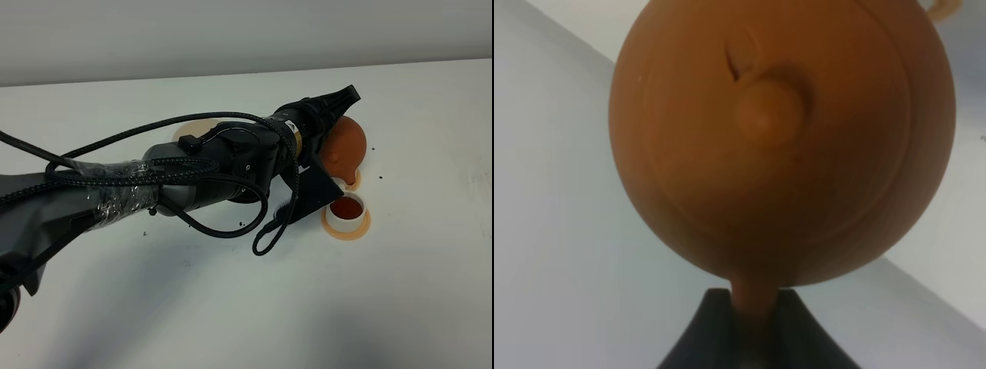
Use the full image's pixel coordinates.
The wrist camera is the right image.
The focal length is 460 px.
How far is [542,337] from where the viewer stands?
38.0 centimetres

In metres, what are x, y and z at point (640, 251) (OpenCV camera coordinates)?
(-0.093, 0.058, 0.418)

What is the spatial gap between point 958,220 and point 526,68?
40.8 cm

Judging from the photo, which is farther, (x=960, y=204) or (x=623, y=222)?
(x=623, y=222)

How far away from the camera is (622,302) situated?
15.79 inches

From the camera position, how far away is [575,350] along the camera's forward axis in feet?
1.253

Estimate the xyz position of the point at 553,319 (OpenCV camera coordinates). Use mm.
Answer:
(-156, 108, 386)

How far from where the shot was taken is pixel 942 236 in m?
0.337

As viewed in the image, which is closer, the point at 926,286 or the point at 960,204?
the point at 960,204

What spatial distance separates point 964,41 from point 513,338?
376mm

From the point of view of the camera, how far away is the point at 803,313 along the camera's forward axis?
4.07 inches

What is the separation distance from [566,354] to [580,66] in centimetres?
27.2

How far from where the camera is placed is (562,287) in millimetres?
395

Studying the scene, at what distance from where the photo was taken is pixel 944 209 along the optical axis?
12.24 inches

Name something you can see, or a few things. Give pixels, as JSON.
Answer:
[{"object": "teapot", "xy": [782, 139]}]

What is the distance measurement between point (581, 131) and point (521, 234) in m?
0.109

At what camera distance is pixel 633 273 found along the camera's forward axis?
41.1 cm

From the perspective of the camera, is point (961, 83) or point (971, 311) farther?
point (971, 311)
